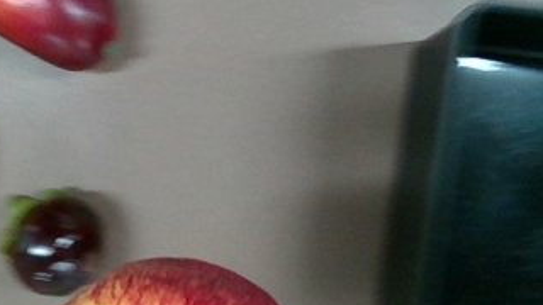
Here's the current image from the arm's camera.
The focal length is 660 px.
* **the dark round fruit near (x=55, y=246) aperture needed:** 48 mm
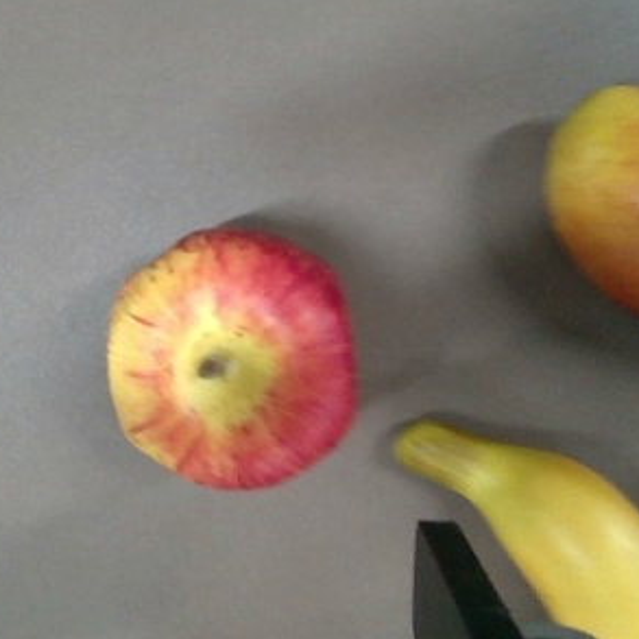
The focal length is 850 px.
* **the apple near (x=234, y=363) aperture needed:** 63 mm
